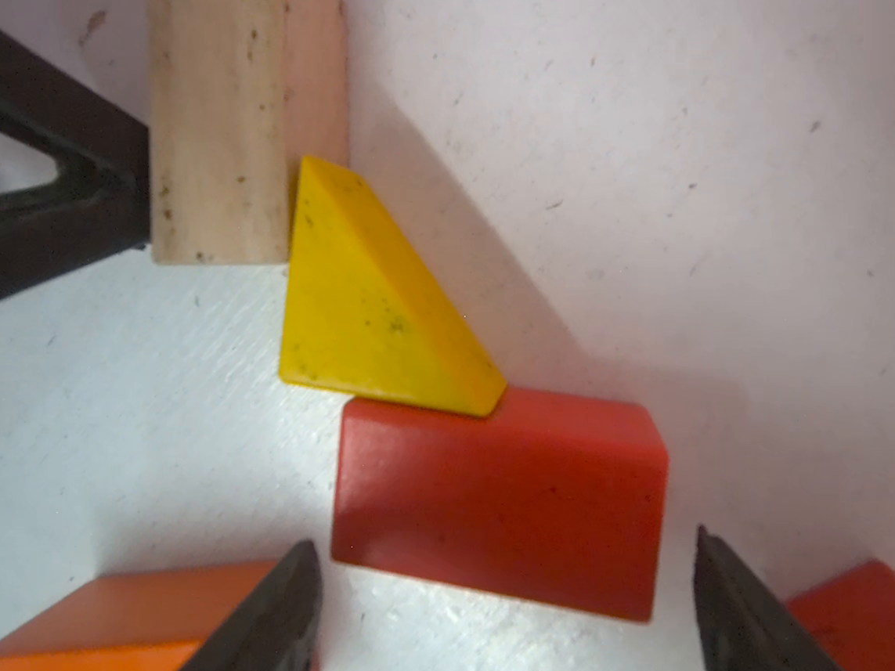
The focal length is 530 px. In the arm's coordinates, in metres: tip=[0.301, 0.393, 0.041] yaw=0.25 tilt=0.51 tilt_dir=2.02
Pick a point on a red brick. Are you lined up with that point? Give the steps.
Red brick: pixel (501, 499)
Spot straight below the gripper: (519, 569)
Gap right in the picture: about -0.003 m
Gap up in the picture: about 0.012 m
Picture right, in the arm's axes = (cos(yaw), sin(yaw)) = (cos(0.25), sin(0.25)) = (0.969, 0.247)
Picture up, in the arm's axes = (-sin(yaw), cos(yaw)) = (-0.247, 0.969)
Move = gap right * picture right + gap up * picture up = -0.003 * (0.969, 0.247) + 0.012 * (-0.247, 0.969) = (-0.006, 0.011) m
Goal = tip + move = (0.301, 0.393) + (-0.006, 0.011) = (0.295, 0.404) m
Distance to move = sqrt((-0.006)^2 + 0.011^2) = 0.013 m
Lined up (within 0.02 m)? 0.013 < 0.02, so yes
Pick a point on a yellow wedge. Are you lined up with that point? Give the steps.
Yellow wedge: pixel (372, 303)
Spot straight below the gripper: (519, 569)
Gap right in the picture: about -0.028 m
Gap up in the picture: about 0.045 m
Picture right, in the arm's axes = (cos(yaw), sin(yaw)) = (cos(0.25), sin(0.25)) = (0.969, 0.247)
Picture up, in the arm's axes = (-sin(yaw), cos(yaw)) = (-0.247, 0.969)
Move = gap right * picture right + gap up * picture up = -0.028 * (0.969, 0.247) + 0.045 * (-0.247, 0.969) = (-0.038, 0.037) m
Goal = tip + move = (0.301, 0.393) + (-0.038, 0.037) = (0.263, 0.430) m
Distance to move = sqrt((-0.038)^2 + 0.037^2) = 0.053 m
Lined up (within 0.02 m)? 0.053 >= 0.02, so no
